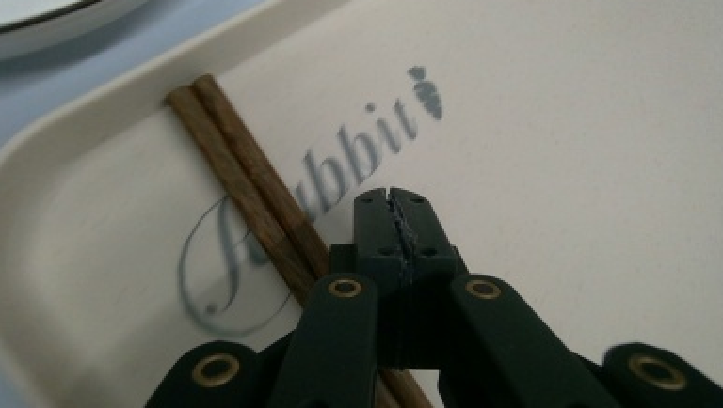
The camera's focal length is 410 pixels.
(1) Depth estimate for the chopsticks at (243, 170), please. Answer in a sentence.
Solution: The camera is 11.2 centimeters from the chopsticks at (243, 170).
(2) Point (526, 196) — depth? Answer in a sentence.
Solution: Point (526, 196) sits about 13.6 centimeters away.
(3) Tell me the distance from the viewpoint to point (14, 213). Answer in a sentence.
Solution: I'd say 9.1 centimeters.
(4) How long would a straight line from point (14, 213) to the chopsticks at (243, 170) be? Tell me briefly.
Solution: Best guess: 5.3 centimeters.
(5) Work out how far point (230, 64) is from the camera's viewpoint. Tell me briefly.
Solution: 12.0 centimeters from the camera.
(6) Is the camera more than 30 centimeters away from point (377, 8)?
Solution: no
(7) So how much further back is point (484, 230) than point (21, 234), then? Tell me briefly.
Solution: Around 3.7 centimeters deeper.
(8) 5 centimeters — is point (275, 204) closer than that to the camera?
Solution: no
